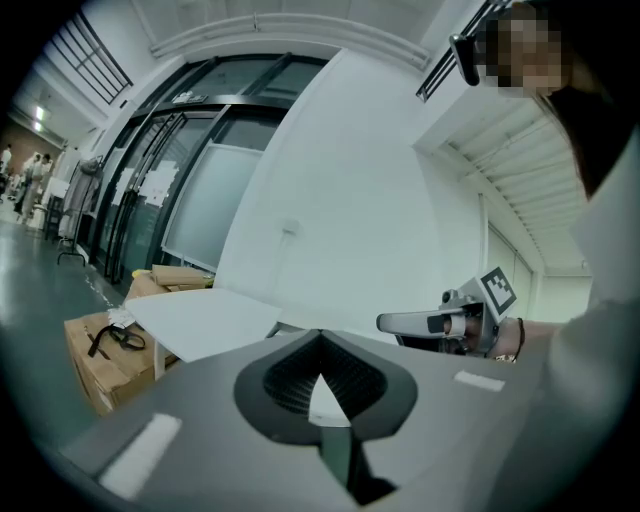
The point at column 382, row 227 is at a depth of 101 cm.
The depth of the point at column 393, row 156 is 108 cm.
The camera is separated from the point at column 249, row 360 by 6 cm.
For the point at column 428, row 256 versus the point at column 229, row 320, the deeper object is the point at column 428, row 256.
